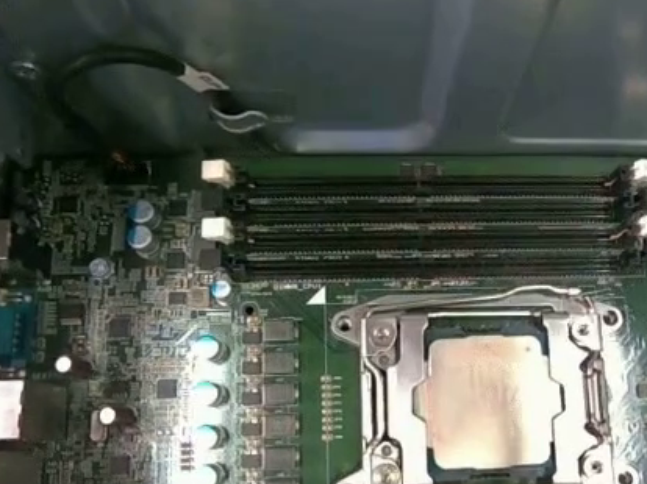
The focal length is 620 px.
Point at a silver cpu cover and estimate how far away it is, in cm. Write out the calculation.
Location: (472, 408)
Edge pixels: (363, 405), (605, 401)
Span in pixels = √((605 - 363)² + (405 - 401)²) = 242 px
Physical span ≈ 8.2 cm
Distance from the camera = focal length · physical span / span in pixels = 620 · 8.2 / 242 = 21.0 cm
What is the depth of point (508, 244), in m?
0.221
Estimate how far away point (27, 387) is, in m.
0.174
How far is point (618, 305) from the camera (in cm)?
22.3
